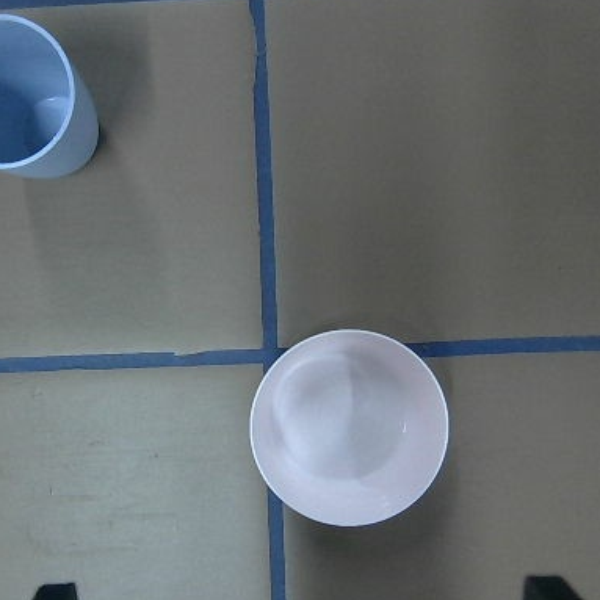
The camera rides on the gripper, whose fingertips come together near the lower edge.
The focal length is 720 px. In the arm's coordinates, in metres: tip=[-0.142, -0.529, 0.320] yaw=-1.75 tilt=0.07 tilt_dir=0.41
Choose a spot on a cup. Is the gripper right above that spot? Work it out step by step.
Cup: pixel (7, 97)
Spot straight below the gripper: (278, 399)
Gap right in the picture ≈ -0.172 m
Gap up in the picture ≈ 0.196 m
Picture right, in the arm's axes = (cos(yaw), sin(yaw)) = (cos(-1.75), sin(-1.75)) = (-0.178, -0.984)
Picture up, in the arm's axes = (-sin(yaw), cos(yaw)) = (0.984, -0.178)
Move = gap right × picture right + gap up × picture up = -0.172 × (-0.178, -0.984) + 0.196 × (0.984, -0.178) = (0.223, 0.134) m
Target = tip + move = (-0.142, -0.529) + (0.223, 0.134) = (0.081, -0.395) m
Length of the move = √(0.223² + 0.134²) = 0.260 m
Lined up (within 0.02 m)? 0.260 ≥ 0.02, so no
